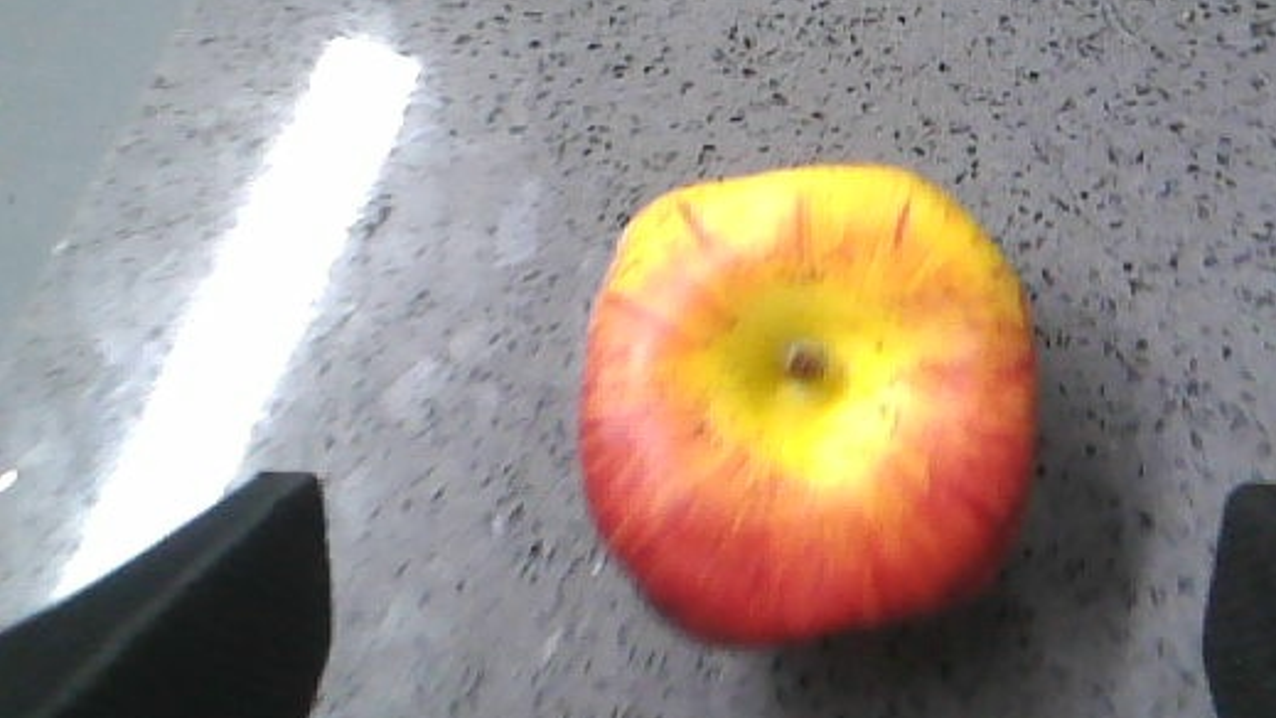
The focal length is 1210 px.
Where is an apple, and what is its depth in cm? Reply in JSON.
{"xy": [810, 414], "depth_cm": 16.0}
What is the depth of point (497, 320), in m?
0.226
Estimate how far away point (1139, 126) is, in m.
0.239
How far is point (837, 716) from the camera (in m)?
0.208
